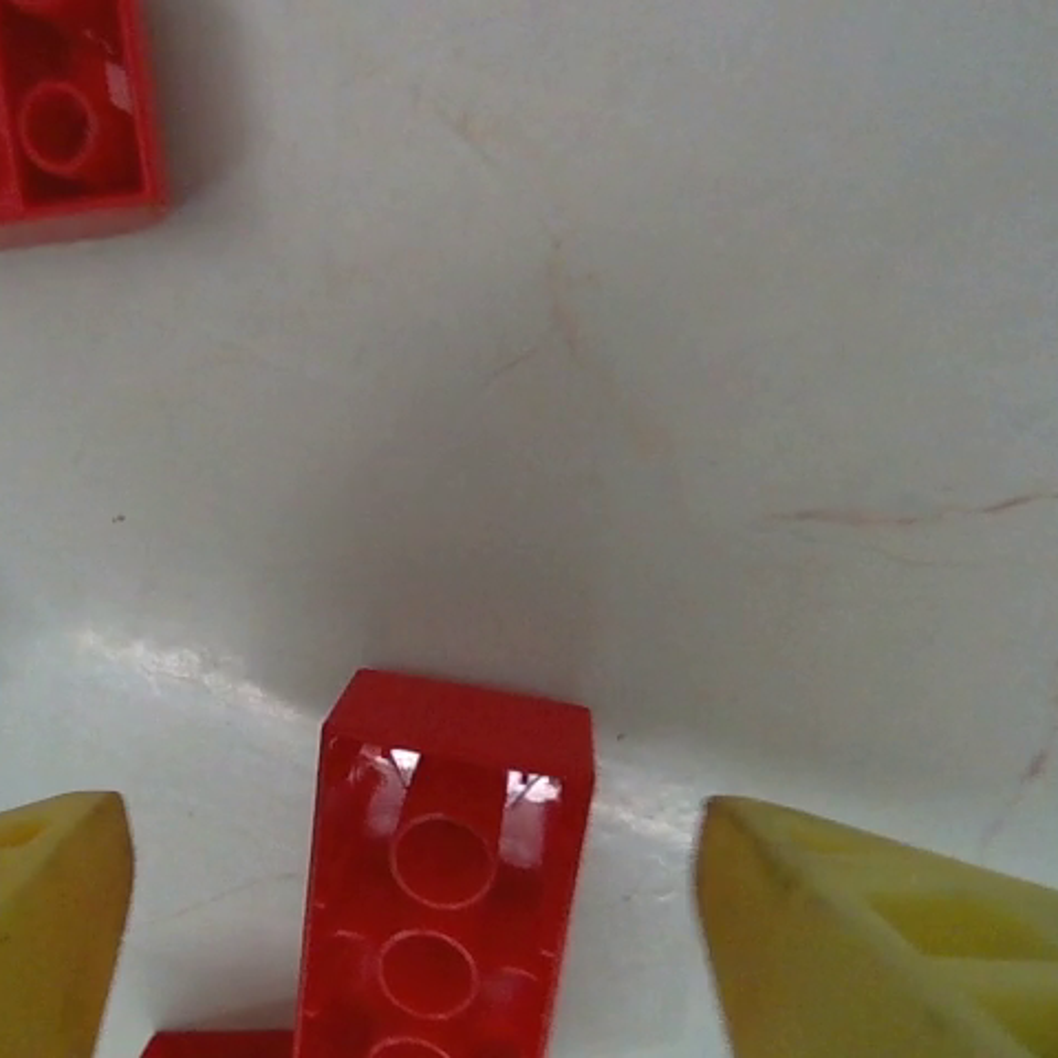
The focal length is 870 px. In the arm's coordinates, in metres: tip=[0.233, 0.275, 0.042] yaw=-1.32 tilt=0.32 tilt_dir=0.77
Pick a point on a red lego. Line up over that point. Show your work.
Red lego: pixel (450, 873)
Spot straight below the gripper: (426, 805)
Offset right in the picture: about 0.003 m
Offset up in the picture: about -0.008 m
Picture right, in the arm's axes = (cos(yaw), sin(yaw)) = (cos(-1.32), sin(-1.32)) = (0.248, -0.969)
Picture up, in the arm's axes = (-sin(yaw), cos(yaw)) = (0.969, 0.248)
Move = offset right * picture right + offset up * picture up = 0.003 * (0.248, -0.969) + (-0.008) * (0.969, 0.248) = (-0.007, -0.005) m
Goal = tip + move = (0.233, 0.275) + (-0.007, -0.005) = (0.226, 0.270) m
Distance to move = sqrt((-0.007)^2 + (-0.005)^2) = 0.009 m
Lined up to begin with (within 0.02 m)? 0.009 < 0.02, so yes
